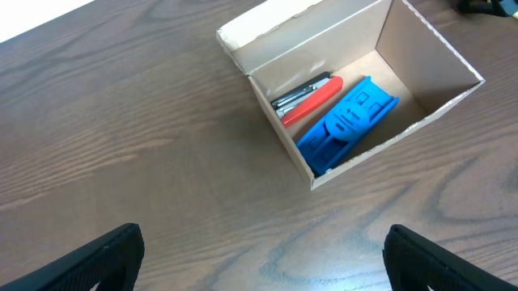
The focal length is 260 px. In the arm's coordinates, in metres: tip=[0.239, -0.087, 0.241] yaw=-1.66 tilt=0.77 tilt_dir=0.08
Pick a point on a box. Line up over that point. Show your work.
Box: pixel (341, 41)
Going straight down, the gripper lands at: (290, 231)
Error right in the image ≈ 0.072 m
Error up in the image ≈ 0.228 m
Image right, in the arm's axes = (cos(yaw), sin(yaw)) = (cos(-1.66), sin(-1.66)) = (-0.089, -0.996)
Image up, in the arm's axes = (-sin(yaw), cos(yaw)) = (0.996, -0.089)
Move = error right × image right + error up × image up = 0.072 × (-0.089, -0.996) + 0.228 × (0.996, -0.089) = (0.221, -0.092) m
New position = tip + move = (0.239, -0.087) + (0.221, -0.092) = (0.460, -0.179) m
Distance to move = √(0.221² + (-0.092)²) = 0.239 m
Lined up already (within 0.02 m)? 0.239 ≥ 0.02, so no
